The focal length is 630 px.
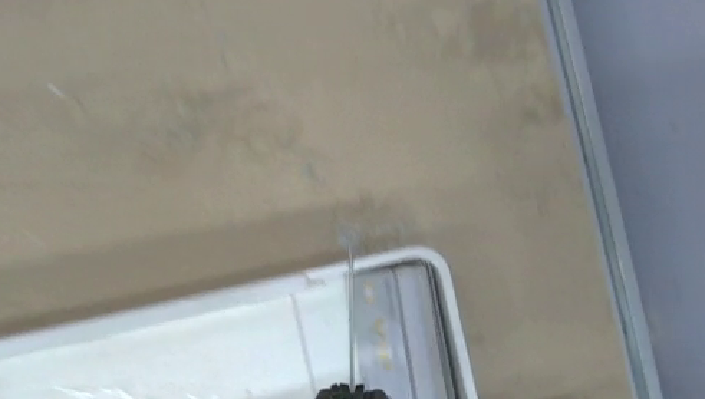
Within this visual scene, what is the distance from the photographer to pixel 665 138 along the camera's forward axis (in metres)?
0.386

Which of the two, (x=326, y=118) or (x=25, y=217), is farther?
(x=326, y=118)

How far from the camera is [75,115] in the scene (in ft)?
1.087

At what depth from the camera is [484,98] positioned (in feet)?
1.271

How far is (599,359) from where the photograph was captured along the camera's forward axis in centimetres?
37.6

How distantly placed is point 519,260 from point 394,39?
0.498 ft

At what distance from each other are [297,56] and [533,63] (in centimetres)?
14.9

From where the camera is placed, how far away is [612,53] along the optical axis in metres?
0.424

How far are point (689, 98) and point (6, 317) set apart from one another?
39.2cm

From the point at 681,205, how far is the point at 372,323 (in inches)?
8.41

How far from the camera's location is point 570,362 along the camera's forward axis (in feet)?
1.218

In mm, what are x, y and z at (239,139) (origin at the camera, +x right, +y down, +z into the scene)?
(-62, -32, 349)

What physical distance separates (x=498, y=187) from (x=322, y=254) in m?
0.117

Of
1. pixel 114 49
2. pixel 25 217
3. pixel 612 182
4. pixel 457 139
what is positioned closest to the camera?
pixel 25 217

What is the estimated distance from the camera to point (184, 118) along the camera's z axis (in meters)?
0.344

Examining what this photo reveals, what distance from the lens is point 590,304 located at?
15.00 inches

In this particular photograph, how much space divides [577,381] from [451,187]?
14.2 centimetres

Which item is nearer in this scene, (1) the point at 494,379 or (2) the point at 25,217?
(2) the point at 25,217

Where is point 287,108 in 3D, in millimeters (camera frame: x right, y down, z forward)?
(-36, -50, 358)

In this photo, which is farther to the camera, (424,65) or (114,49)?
(424,65)

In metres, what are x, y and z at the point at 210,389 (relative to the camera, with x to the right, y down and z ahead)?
(-0.075, 0.100, 0.320)

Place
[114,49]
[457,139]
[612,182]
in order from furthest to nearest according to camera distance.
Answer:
[612,182] > [457,139] > [114,49]

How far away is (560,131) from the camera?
0.396 meters
